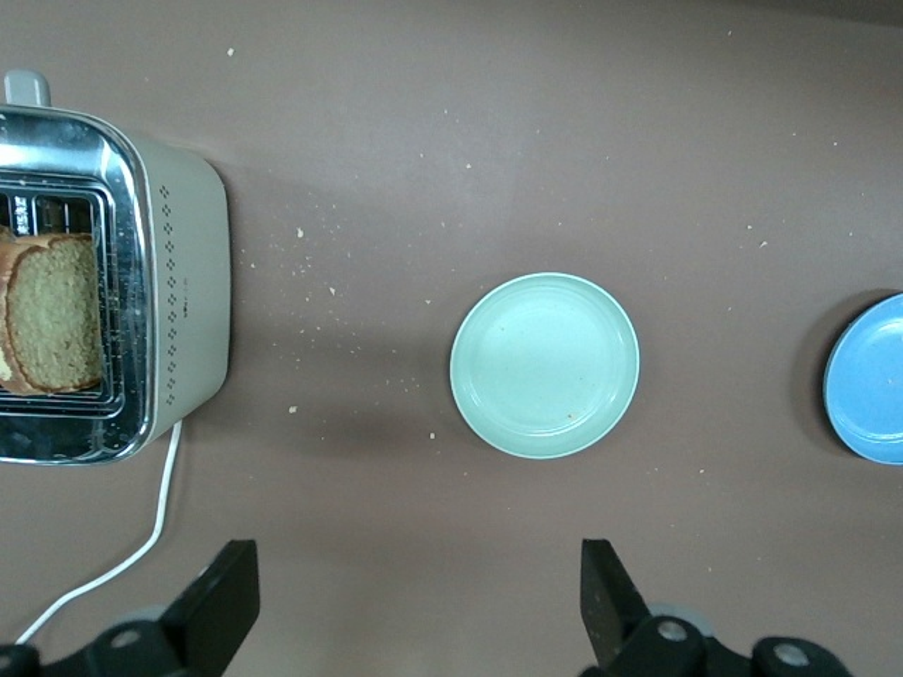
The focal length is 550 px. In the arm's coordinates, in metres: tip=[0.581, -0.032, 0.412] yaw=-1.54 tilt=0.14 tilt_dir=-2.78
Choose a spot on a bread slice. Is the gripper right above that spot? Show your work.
Bread slice: pixel (51, 353)
Where the gripper would land: (427, 319)
Gap right in the picture ≈ -0.247 m
Gap up in the picture ≈ 0.019 m, after correcting for the viewing angle (in raw pixels, the point is below the landing spot)
Picture right, in the arm's axes = (cos(yaw), sin(yaw)) = (cos(-1.54), sin(-1.54)) = (0.031, -1.000)
Picture up, in the arm's axes = (-sin(yaw), cos(yaw)) = (1.000, 0.031)
Move = gap right * picture right + gap up * picture up = -0.247 * (0.031, -1.000) + 0.019 * (1.000, 0.031) = (0.011, 0.248) m
Goal = tip + move = (0.581, -0.032) + (0.011, 0.248) = (0.592, 0.216) m
Length of the move = sqrt(0.011^2 + 0.248^2) = 0.248 m
Lined up (within 0.02 m)? 0.248 >= 0.02, so no
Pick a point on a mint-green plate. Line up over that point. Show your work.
Mint-green plate: pixel (546, 349)
Where the gripper would land: (427, 319)
Gap right in the picture ≈ 0.124 m
Gap up in the picture ≈ -0.035 m
Picture right, in the arm's axes = (cos(yaw), sin(yaw)) = (cos(-1.54), sin(-1.54)) = (0.031, -1.000)
Picture up, in the arm's axes = (-sin(yaw), cos(yaw)) = (1.000, 0.031)
Move = gap right * picture right + gap up * picture up = 0.124 * (0.031, -1.000) + (-0.035) * (1.000, 0.031) = (-0.031, -0.125) m
Goal = tip + move = (0.581, -0.032) + (-0.031, -0.125) = (0.550, -0.157) m
Length of the move = sqrt((-0.031)^2 + (-0.125)^2) = 0.129 m
Lined up before the move (within 0.02 m)? 0.129 >= 0.02, so no
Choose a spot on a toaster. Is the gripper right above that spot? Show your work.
Toaster: pixel (148, 200)
Where the gripper would land: (427, 319)
Gap right in the picture ≈ -0.188 m
Gap up in the picture ≈ 0.117 m
Picture right, in the arm's axes = (cos(yaw), sin(yaw)) = (cos(-1.54), sin(-1.54)) = (0.031, -1.000)
Picture up, in the arm's axes = (-sin(yaw), cos(yaw)) = (1.000, 0.031)
Move = gap right * picture right + gap up * picture up = -0.188 * (0.031, -1.000) + 0.117 * (1.000, 0.031) = (0.111, 0.192) m
Goal = tip + move = (0.581, -0.032) + (0.111, 0.192) = (0.692, 0.160) m
Length of the move = sqrt(0.111^2 + 0.192^2) = 0.222 m
Lined up (within 0.02 m)? 0.222 >= 0.02, so no
